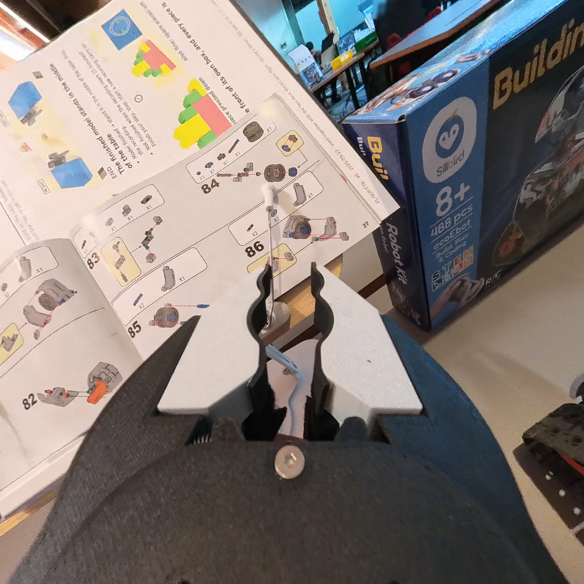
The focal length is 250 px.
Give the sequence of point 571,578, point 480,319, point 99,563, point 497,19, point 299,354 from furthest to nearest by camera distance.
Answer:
point 299,354
point 480,319
point 497,19
point 571,578
point 99,563

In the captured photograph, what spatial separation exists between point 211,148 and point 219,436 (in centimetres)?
18.9

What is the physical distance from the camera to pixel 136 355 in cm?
16.3

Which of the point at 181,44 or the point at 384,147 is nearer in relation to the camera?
the point at 384,147

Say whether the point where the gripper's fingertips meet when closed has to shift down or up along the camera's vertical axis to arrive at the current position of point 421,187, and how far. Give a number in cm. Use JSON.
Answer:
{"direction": "up", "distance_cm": 5.4}

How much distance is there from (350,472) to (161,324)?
0.485 feet

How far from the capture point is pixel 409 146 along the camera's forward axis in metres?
0.14

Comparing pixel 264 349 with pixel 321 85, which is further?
pixel 321 85

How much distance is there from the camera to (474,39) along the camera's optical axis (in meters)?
0.16

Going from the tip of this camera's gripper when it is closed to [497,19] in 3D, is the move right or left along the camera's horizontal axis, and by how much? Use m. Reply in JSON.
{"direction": "right", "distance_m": 0.139}

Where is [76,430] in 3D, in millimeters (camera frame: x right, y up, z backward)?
(-135, -86, -153)

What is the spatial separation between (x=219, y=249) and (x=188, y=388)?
0.380 ft

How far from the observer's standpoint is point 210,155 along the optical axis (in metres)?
0.18

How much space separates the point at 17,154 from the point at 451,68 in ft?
1.02

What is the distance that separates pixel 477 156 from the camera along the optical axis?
16.8 centimetres

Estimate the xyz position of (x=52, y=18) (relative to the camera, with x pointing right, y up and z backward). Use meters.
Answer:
(-3.697, 4.212, -3.776)

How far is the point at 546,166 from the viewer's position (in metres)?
0.20

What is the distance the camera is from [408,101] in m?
0.14

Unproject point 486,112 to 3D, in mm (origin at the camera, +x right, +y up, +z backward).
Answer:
(122, 112, -153)

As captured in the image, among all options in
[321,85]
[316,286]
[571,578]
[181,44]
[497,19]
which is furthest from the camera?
[321,85]

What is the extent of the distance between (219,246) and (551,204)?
1.025 ft

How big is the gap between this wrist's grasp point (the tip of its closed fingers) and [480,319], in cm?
23.4

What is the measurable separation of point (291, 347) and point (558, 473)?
267 millimetres

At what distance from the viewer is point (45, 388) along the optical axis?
0.16 m

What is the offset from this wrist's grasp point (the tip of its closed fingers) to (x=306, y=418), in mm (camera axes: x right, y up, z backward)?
(15, -154, -117)

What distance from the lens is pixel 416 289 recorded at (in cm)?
23.2

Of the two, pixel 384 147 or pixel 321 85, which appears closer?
pixel 384 147
